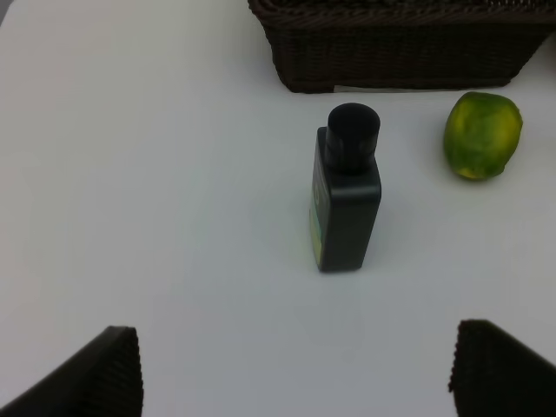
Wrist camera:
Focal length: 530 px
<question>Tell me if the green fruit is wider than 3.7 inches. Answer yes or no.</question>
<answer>No</answer>
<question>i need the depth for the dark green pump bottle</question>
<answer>About 13.2 inches</answer>
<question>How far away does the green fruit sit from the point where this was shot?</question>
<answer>About 17.1 inches</answer>
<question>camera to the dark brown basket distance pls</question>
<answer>About 18.5 inches</answer>
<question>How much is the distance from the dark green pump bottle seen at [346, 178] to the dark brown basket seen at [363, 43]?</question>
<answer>About 7.4 inches</answer>
